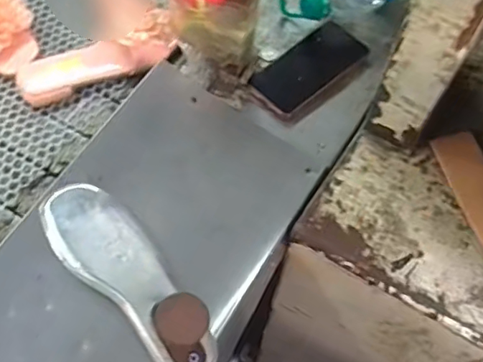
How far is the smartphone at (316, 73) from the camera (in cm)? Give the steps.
Opposite edges: (265, 99), (351, 35)
True size parallel to the image plane: about 14.3 cm
Apparent size = sqrt((351 - 265)^2 + (99 - 35)^2) = 107 px
Focal length: about 540 px
Distance = focal length * true size / apparent size = 540 * 14.3 / 107 = 72.2 cm
